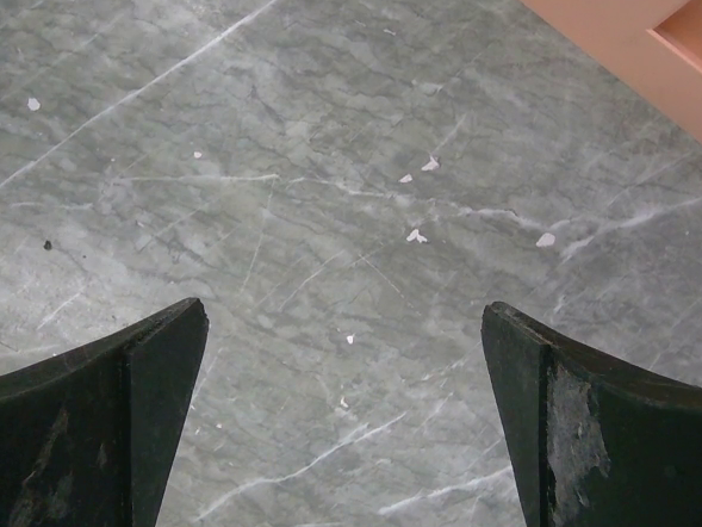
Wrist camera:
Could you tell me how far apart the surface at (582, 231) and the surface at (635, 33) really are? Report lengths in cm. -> 10.3 cm
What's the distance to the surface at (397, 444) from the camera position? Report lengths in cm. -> 26.3 cm
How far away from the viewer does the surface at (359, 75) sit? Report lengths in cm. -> 26.2 cm
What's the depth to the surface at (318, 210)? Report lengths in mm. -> 263 mm
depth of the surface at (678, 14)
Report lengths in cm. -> 23.6 cm
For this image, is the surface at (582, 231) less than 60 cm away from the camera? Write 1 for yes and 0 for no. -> 1
